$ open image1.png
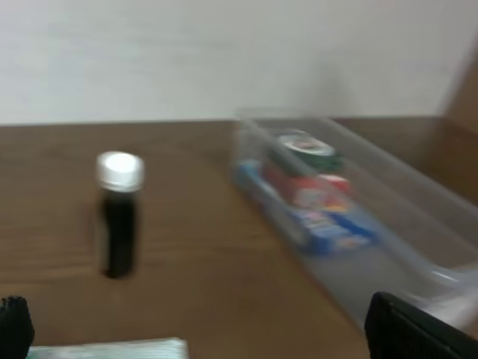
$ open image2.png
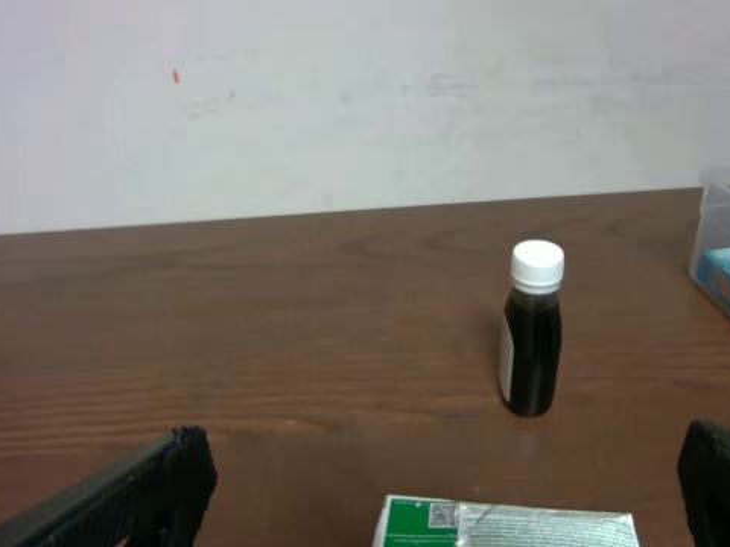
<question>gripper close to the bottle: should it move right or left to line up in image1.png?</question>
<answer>left</answer>
